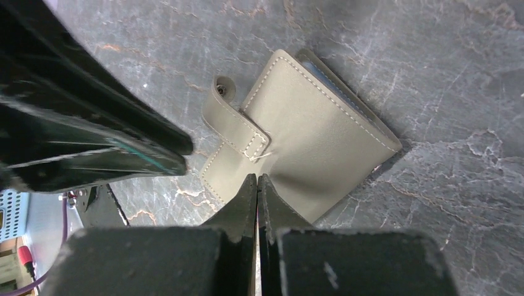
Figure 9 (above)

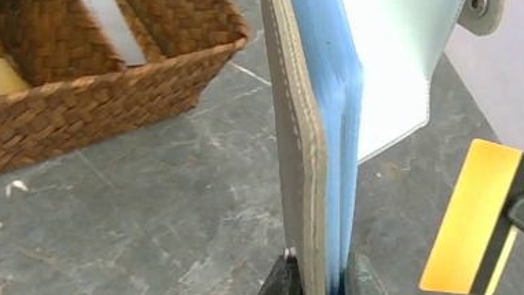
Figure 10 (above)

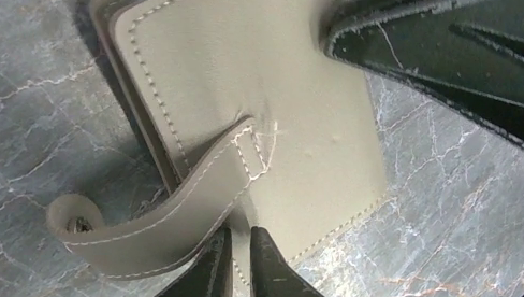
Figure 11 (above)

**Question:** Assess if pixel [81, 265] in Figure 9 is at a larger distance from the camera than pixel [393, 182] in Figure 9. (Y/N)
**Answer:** N

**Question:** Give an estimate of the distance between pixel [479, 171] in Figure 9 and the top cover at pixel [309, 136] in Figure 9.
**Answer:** 72 mm

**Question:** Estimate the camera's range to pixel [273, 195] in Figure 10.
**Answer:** 446 mm

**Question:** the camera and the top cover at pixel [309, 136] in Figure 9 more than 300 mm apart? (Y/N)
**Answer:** N

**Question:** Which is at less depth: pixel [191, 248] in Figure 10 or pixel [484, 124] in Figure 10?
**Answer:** pixel [191, 248] in Figure 10

